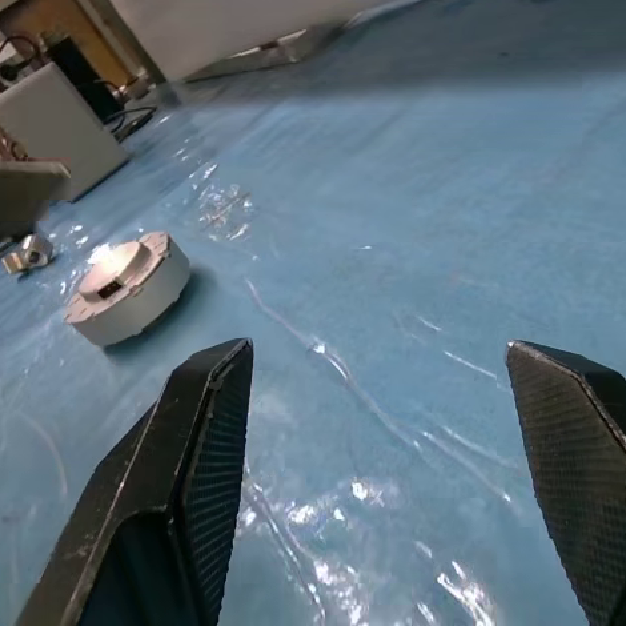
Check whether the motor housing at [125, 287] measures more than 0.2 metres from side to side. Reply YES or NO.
NO
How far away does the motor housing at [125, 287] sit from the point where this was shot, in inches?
approximately 12.8 inches
